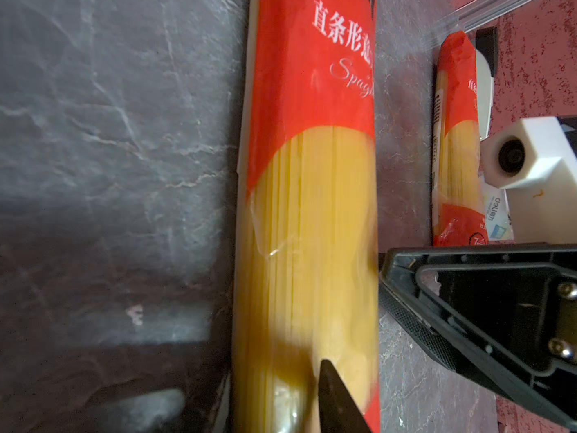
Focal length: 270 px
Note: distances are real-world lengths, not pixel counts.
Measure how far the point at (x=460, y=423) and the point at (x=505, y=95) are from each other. 53.3 cm
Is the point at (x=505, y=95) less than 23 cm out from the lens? Nope
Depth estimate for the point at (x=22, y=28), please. 6.4 cm
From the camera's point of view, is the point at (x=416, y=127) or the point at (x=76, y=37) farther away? The point at (x=416, y=127)
